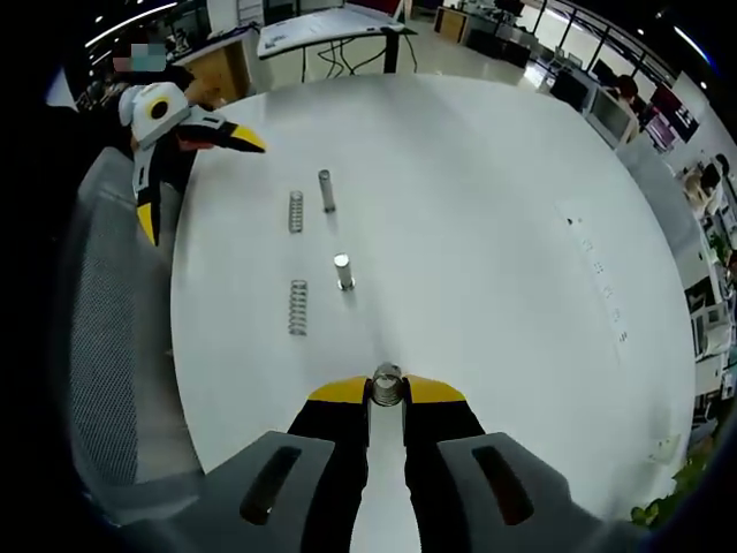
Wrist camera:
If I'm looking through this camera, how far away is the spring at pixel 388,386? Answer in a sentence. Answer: Judging by eye, the spring at pixel 388,386 is 11.3 centimeters from the camera.
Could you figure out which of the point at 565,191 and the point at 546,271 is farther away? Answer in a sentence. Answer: From the camera's viewpoint, the farther of the point at 565,191 and the point at 546,271 is the point at 565,191.
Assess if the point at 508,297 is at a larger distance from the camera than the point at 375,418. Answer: Yes
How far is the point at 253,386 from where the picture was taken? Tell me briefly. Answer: The point at 253,386 is at a depth of 19.1 centimeters.
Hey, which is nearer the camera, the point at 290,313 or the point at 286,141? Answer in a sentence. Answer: Looking at the point at 290,313 and the point at 286,141, the camera sits closer to the point at 290,313.
